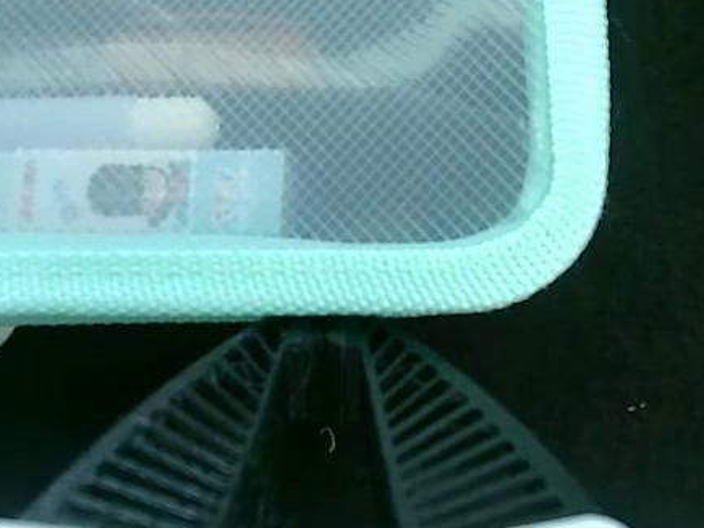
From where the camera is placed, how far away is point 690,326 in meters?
0.14

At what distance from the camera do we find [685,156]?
0.480 ft

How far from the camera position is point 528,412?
14.8 cm

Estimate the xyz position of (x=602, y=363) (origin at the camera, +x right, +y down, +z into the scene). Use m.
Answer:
(0.050, 0.020, 0.146)

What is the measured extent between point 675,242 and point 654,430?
0.123ft

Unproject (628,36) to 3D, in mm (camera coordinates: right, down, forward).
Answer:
(59, -49, 153)

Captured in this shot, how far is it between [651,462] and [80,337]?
11.8cm

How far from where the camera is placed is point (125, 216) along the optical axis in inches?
5.35

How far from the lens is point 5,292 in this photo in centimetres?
11.2

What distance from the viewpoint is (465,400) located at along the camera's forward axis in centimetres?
10.4

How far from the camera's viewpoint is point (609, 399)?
145 mm

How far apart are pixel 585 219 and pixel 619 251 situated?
0.134 feet

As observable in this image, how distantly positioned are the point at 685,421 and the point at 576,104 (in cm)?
7.0

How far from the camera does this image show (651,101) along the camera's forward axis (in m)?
0.15
